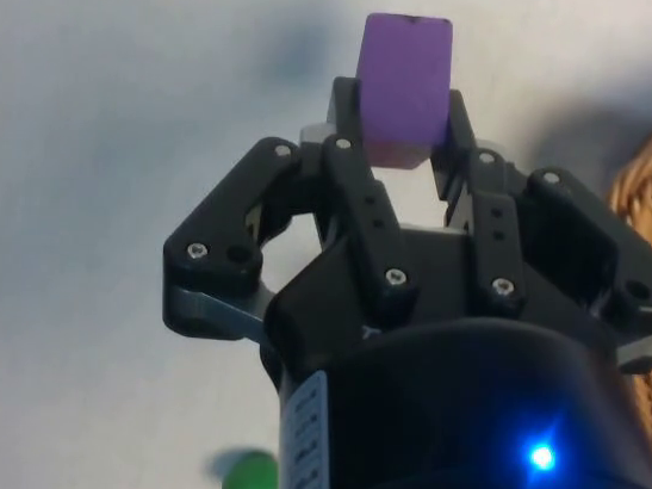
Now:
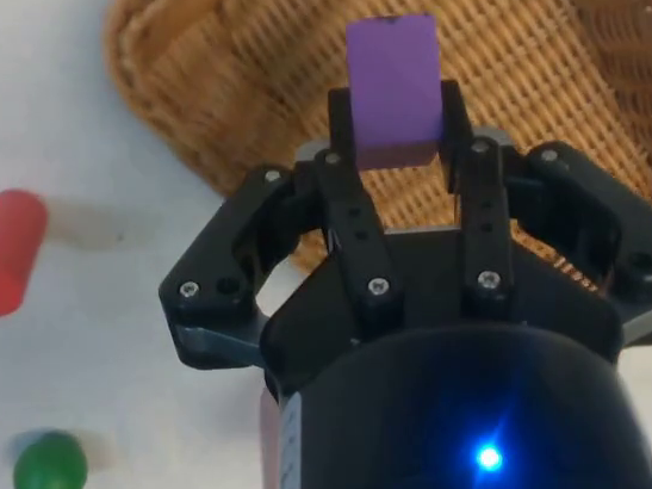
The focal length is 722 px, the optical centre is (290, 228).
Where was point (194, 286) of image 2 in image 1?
moved
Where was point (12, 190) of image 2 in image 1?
hidden
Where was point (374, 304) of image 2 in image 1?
moved
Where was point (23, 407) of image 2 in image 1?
[256, 421]
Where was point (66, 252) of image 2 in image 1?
hidden
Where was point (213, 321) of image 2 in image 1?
moved
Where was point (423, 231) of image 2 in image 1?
moved
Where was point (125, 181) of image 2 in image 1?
hidden
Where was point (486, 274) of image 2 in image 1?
moved
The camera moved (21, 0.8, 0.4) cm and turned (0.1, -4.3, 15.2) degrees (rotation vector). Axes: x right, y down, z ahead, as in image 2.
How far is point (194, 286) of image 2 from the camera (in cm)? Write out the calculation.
Same point in image 1: it moved, so can't triangulate
Estimated depth: about 15.3 cm
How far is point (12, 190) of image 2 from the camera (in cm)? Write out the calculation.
Same point in image 1: hidden, so can't triangulate
Estimated depth: about 36.2 cm
